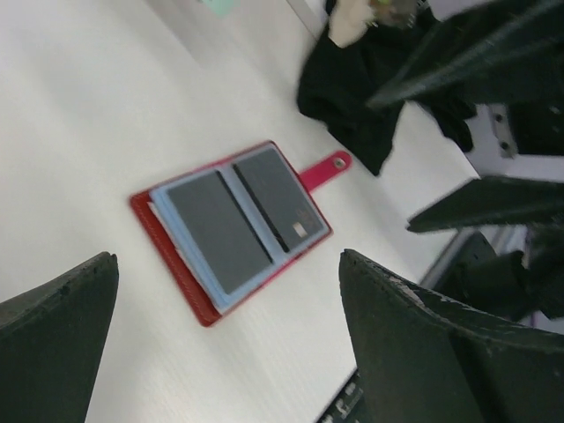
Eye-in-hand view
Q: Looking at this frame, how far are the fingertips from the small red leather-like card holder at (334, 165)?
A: 267 mm.
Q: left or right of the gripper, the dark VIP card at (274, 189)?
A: Right.
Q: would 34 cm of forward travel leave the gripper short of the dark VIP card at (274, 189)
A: No.
